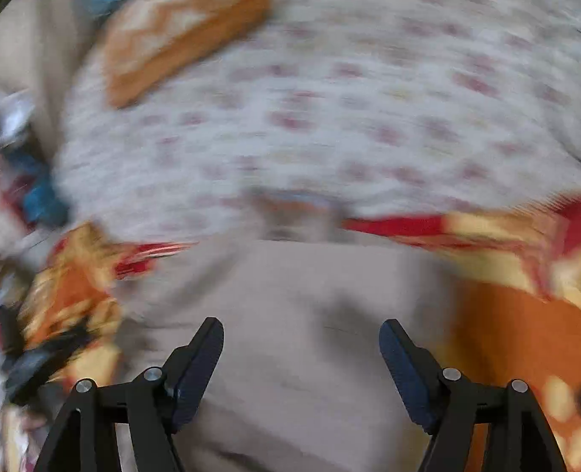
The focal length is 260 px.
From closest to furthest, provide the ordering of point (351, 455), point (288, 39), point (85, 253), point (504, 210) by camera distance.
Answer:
point (351, 455) → point (504, 210) → point (288, 39) → point (85, 253)

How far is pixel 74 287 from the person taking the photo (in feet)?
1.608

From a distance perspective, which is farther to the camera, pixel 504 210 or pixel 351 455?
pixel 504 210

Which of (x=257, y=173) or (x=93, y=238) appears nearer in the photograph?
(x=257, y=173)

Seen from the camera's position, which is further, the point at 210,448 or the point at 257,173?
the point at 257,173

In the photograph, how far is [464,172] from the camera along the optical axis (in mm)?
255

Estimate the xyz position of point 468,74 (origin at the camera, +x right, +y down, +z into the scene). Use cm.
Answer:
(21.5, -20.5, 21.9)

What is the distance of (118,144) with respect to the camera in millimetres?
472

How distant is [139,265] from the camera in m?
0.504

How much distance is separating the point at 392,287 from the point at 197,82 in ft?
1.324

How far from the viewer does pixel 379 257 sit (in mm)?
244

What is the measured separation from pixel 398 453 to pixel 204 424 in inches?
7.26

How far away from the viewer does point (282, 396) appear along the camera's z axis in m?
0.204

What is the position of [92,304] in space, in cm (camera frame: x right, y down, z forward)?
(-49.3, 16.0, 49.4)

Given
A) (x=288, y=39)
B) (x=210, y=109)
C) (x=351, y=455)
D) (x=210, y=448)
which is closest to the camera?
(x=351, y=455)

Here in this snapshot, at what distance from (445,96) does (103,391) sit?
1.235 feet

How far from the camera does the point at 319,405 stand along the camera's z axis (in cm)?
18.5

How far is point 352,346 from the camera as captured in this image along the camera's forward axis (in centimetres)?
20.9

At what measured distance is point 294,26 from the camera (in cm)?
27.0

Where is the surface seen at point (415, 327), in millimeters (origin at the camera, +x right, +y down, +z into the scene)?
(100, 72, 183)

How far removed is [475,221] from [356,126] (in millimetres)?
188

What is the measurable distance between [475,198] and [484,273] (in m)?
0.100

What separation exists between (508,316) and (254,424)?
260 mm
